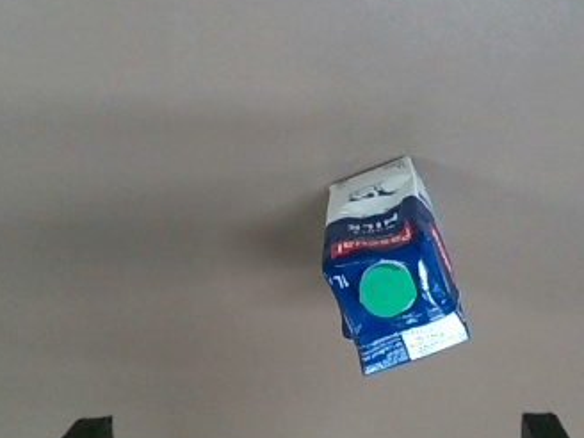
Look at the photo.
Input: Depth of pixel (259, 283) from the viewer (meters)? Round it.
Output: Roughly 0.63 meters.
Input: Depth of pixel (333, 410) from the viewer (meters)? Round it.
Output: Roughly 0.66 meters.
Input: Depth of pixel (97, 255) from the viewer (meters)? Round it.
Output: Roughly 0.64 meters.
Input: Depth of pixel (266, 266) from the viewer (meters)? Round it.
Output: Roughly 0.63 meters.
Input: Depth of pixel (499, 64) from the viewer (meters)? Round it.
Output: Roughly 0.56 meters.
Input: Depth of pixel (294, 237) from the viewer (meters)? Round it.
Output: Roughly 0.62 meters.
